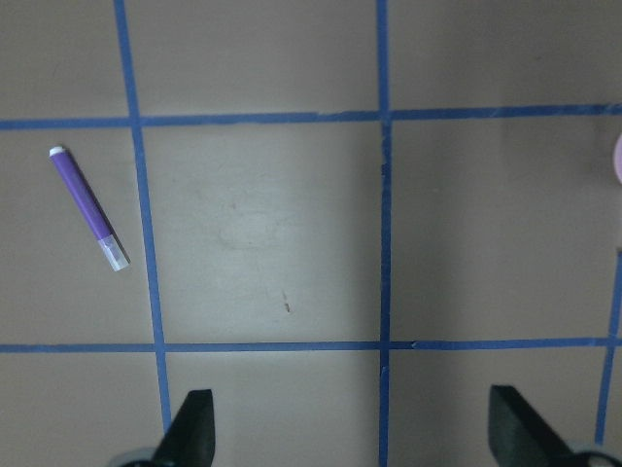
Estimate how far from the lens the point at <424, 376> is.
19.3 inches
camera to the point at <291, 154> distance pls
17.3 inches
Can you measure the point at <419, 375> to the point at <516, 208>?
8.0 inches
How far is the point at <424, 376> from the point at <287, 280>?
7.2 inches
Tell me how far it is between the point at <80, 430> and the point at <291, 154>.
15.6 inches
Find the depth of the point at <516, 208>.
17.6 inches
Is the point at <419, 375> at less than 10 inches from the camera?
Nope
